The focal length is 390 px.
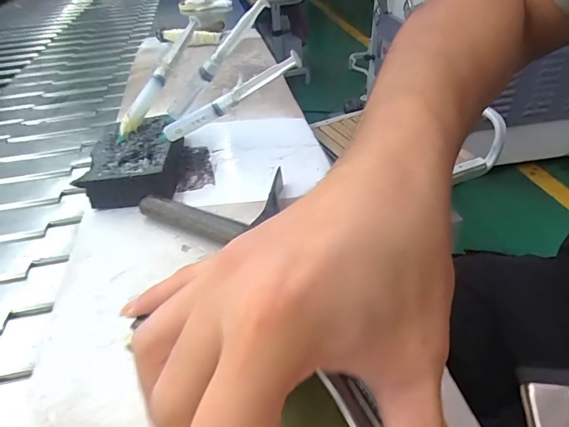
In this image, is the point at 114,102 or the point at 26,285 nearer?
the point at 26,285

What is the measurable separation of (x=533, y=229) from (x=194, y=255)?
65.65 inches

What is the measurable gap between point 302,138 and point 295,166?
6.0 centimetres

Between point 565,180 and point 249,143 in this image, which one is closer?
point 249,143

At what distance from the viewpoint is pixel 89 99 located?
0.765 m

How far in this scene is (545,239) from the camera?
5.158ft

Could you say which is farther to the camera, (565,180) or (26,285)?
(565,180)

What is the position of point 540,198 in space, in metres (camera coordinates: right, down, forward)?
(1.054, -0.061, 1.611)

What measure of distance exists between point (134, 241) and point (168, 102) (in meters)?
0.183

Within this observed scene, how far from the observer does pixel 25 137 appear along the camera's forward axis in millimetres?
635

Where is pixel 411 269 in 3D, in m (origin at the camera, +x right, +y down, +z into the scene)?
(0.044, 0.020, 0.136)

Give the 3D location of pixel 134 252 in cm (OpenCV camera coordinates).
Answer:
(-12.6, 3.2, 32.8)

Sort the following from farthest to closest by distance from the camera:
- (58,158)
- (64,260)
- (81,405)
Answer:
(58,158) → (64,260) → (81,405)

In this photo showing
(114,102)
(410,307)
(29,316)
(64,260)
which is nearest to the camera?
(410,307)

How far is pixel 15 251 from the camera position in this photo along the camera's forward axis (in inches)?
16.40

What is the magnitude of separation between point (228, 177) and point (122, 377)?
22.4cm

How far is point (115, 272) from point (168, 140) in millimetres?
153

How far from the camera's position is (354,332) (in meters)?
0.124

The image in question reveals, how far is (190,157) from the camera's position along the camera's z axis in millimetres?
438

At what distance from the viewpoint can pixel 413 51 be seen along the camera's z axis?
239 mm

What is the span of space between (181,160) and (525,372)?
0.361 metres

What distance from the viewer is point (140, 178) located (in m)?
0.358

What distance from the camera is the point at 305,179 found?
1.315 feet
